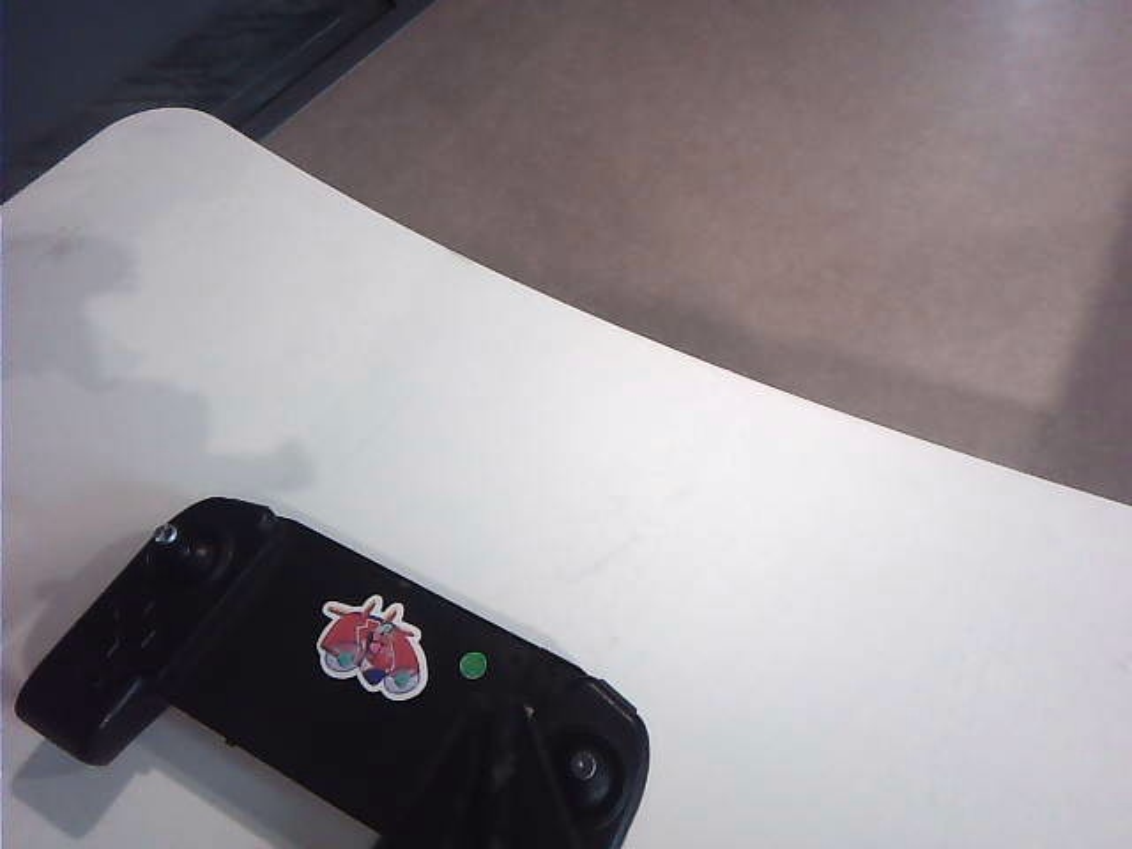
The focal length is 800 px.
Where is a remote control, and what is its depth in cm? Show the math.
Position in the image: (267, 657)
Edges: (88, 609), (646, 773)
Size in pixels = sqrt((646 - 88)^2 + (773 - 609)^2) = 582 px
True size ≈ 21.5 cm
Depth = focal length * true size / size in pixels = 800 * 21.5 / 582 = 29.6 cm
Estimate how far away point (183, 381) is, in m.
0.405
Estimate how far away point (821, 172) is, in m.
1.592
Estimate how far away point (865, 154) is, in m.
1.616
